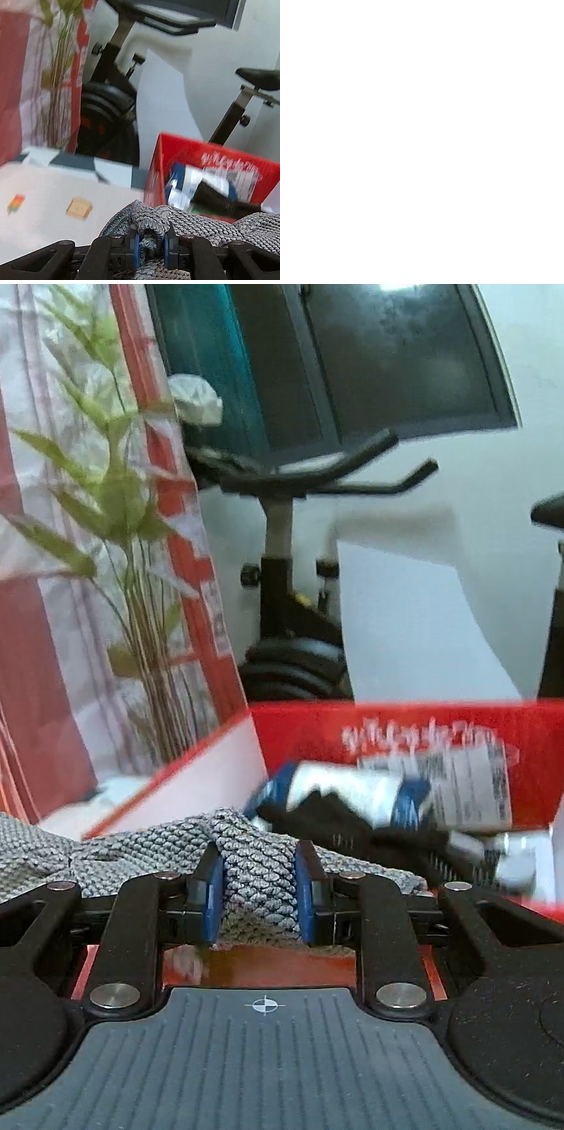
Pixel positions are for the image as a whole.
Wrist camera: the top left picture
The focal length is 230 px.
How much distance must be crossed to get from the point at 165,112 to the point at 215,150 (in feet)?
1.821

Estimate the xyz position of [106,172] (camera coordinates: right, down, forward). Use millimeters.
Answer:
(-76, 71, 513)

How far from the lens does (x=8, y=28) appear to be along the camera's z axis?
0.329 metres

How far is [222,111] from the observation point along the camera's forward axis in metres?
1.212

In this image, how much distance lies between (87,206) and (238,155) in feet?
1.020

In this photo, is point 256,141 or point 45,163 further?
point 256,141

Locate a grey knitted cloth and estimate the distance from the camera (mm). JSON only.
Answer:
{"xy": [220, 228], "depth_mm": 144}

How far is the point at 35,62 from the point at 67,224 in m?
0.369

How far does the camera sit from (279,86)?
0.784m

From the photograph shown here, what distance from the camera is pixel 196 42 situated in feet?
3.612

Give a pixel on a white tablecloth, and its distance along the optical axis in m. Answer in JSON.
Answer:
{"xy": [16, 218], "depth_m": 0.320}

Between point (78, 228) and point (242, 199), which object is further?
point (242, 199)

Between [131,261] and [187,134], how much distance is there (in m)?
0.939

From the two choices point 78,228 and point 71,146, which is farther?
point 71,146

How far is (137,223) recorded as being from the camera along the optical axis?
122 mm

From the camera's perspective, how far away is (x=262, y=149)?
1.078 metres

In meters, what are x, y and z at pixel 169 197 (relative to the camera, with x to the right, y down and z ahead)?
(0.049, 0.096, 0.370)

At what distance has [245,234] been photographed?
14.9 cm

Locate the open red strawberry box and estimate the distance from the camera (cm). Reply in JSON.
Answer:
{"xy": [235, 156], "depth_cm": 43.7}

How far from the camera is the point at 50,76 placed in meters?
0.574
